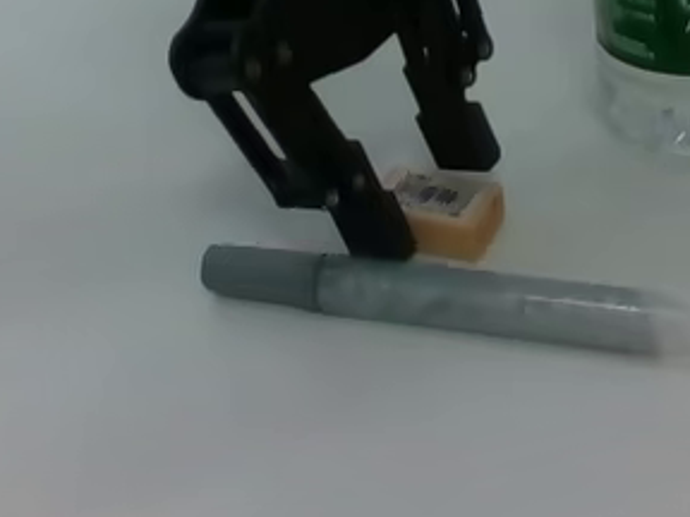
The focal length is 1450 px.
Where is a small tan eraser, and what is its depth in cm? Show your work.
Location: (454, 209)
Edges: (405, 212), (500, 221)
Size in the image = sqrt((500 - 405)^2 + (221 - 212)^2) = 95 px
True size ≈ 2.6 cm
Depth = focal length * true size / size in the image = 1450 * 2.6 / 95 = 39.7 cm
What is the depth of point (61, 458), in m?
0.34
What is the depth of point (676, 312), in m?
0.35
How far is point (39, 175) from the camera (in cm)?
45.3
